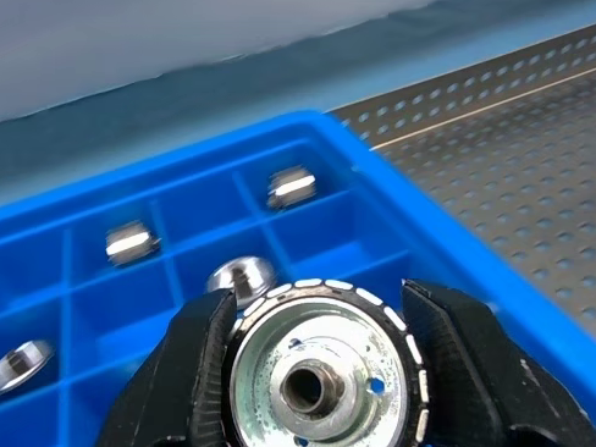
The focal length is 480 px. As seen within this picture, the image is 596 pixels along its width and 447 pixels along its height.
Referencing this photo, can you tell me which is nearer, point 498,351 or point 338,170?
point 498,351

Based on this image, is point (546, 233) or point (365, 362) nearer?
point (365, 362)

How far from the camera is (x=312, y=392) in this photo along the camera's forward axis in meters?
0.08

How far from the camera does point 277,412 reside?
80 millimetres

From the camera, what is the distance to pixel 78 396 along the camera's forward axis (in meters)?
0.18

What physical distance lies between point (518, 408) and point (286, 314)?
39 mm

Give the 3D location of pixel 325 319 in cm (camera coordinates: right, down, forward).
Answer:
(0.5, 1.7, 8.7)

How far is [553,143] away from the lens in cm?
35.2

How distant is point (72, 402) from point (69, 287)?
0.215 ft

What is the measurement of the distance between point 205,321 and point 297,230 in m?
0.17

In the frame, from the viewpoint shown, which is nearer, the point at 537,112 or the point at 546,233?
the point at 546,233

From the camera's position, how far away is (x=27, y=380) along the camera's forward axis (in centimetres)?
20.4

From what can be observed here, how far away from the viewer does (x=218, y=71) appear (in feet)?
1.90

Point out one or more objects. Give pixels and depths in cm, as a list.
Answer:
- shiny metal roller [323, 392]: 7.7 cm

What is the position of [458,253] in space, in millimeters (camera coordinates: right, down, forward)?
(61, 12, 185)

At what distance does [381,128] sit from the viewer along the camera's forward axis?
39.5 cm

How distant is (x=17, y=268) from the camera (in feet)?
0.82

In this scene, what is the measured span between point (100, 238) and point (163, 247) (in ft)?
0.14
